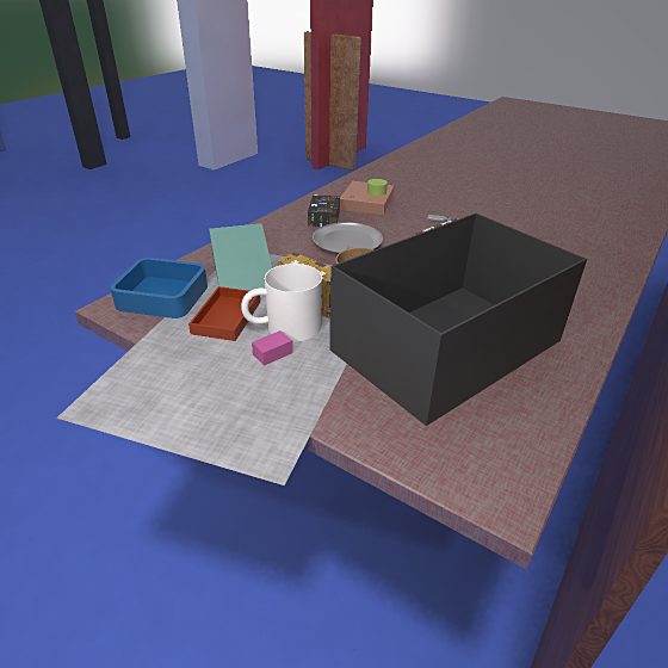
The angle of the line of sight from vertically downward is 54°.
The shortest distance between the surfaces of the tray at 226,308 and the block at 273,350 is 0.044 meters.
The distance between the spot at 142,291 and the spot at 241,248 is 0.187 meters.
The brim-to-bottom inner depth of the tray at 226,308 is 0.016 meters.
